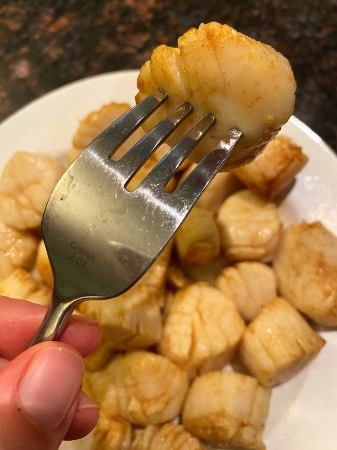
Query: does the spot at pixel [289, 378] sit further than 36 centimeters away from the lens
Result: No
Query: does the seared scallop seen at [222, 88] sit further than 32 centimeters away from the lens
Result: No
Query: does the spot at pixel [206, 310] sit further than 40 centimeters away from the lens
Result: No
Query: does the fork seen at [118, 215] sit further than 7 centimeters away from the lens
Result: Yes
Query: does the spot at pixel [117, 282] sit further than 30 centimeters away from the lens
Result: No
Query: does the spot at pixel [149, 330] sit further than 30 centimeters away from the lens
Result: No
